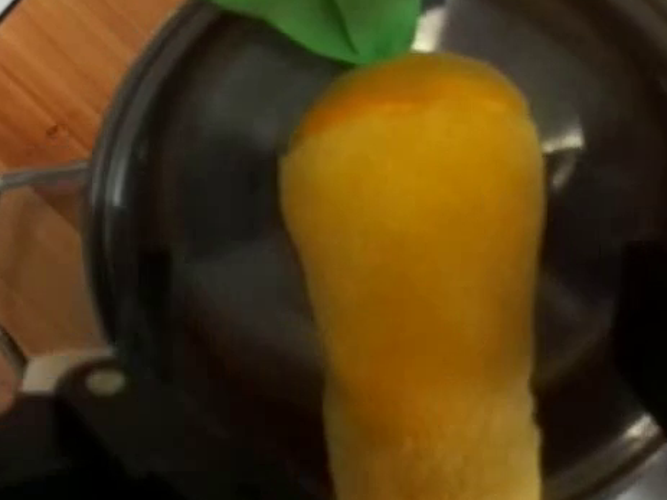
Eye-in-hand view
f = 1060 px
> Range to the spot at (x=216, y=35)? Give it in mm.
164 mm
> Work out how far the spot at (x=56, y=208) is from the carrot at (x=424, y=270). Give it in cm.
7.6 cm
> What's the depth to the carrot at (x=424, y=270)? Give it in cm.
14.9 cm
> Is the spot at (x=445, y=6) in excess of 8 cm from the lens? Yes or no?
yes
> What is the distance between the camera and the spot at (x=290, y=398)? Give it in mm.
182 mm
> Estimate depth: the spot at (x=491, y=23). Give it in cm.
17.0 cm
